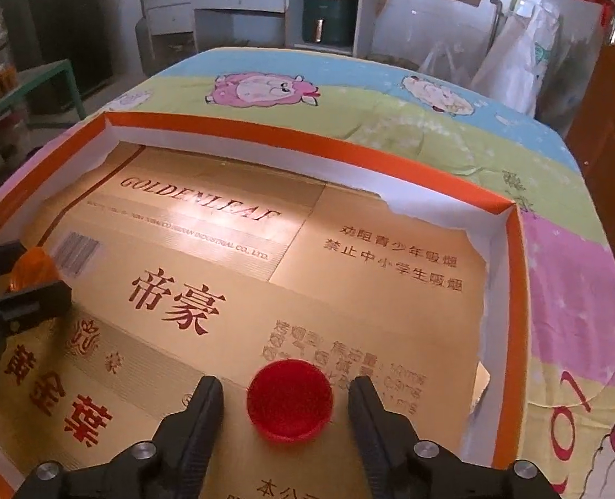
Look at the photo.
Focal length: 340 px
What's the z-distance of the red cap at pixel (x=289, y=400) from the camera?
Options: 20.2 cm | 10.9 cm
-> 10.9 cm
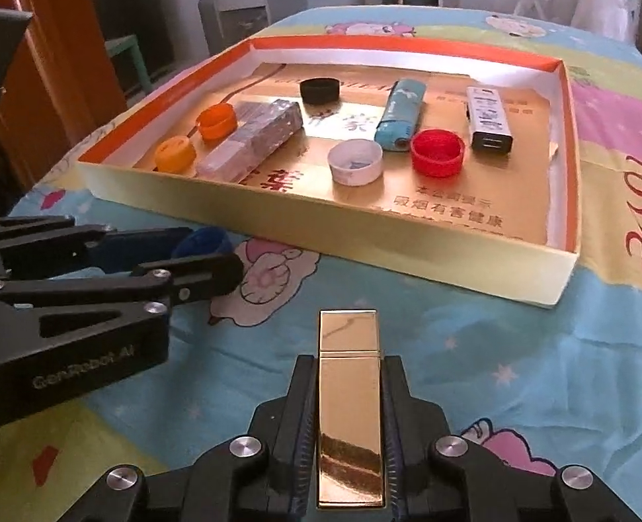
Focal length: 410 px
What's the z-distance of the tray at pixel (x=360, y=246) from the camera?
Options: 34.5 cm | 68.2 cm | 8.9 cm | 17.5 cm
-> 17.5 cm
